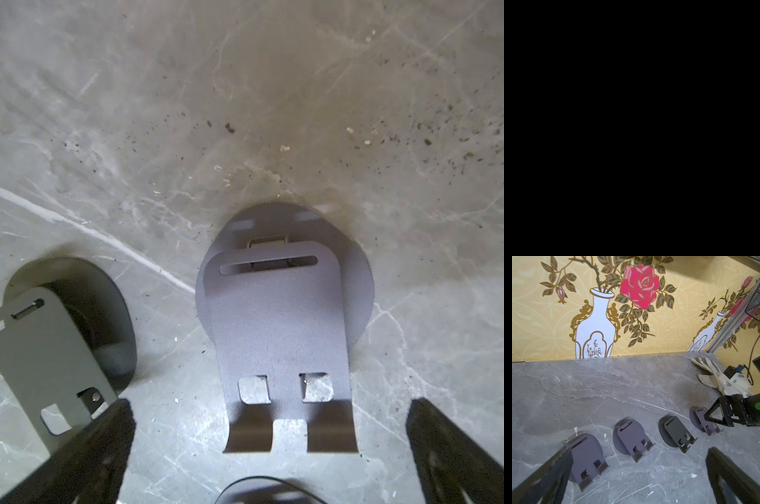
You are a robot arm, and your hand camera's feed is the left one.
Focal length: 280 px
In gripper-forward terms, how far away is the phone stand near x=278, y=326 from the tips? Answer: 1.4 in from the fingertips.
